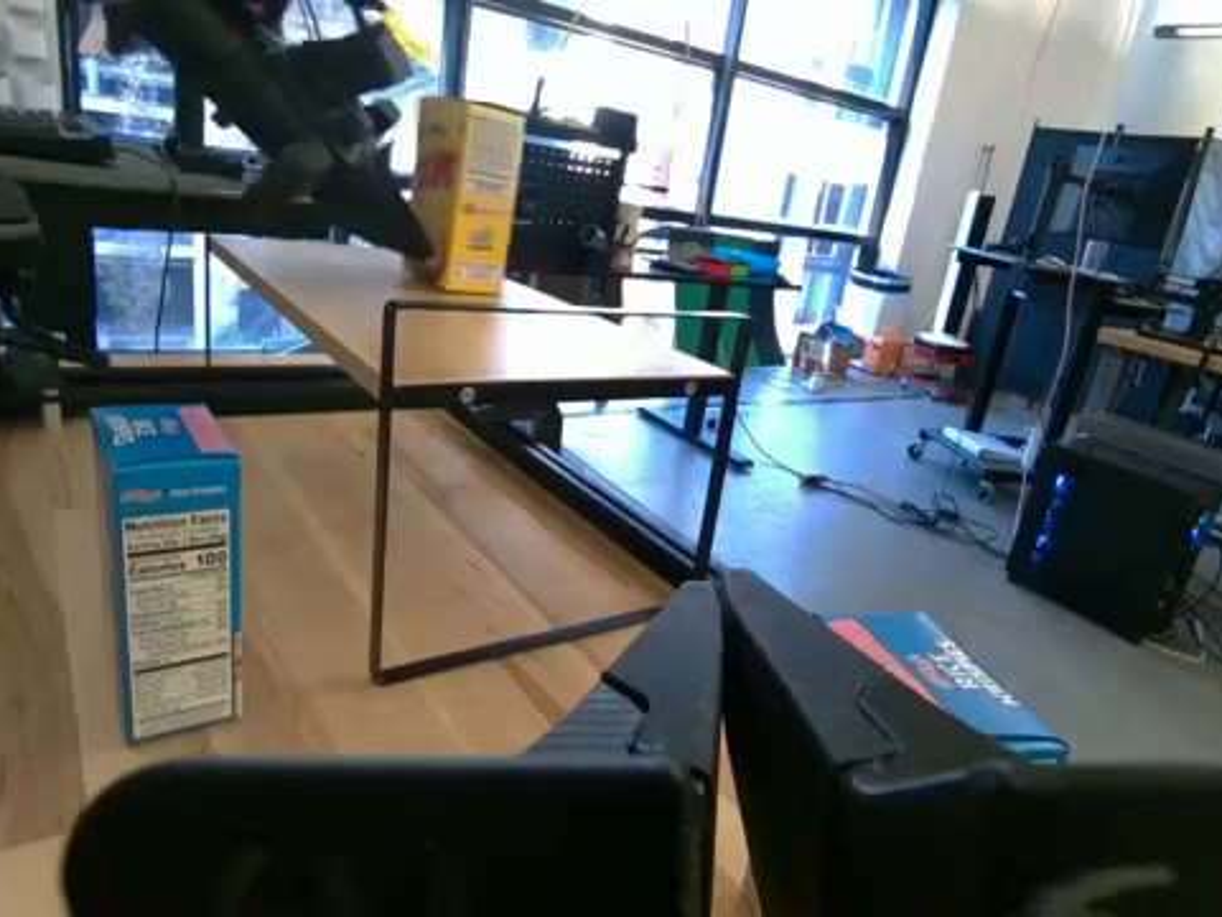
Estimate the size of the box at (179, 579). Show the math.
True size ≈ 13.1 cm
Opposite edges: (162, 407), (194, 724)
Size in the image = sqrt((194 - 162)^2 + (724 - 407)^2) = 319 px
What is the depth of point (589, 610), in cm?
48.8
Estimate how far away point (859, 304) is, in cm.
513.4
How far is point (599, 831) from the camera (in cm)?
3.5
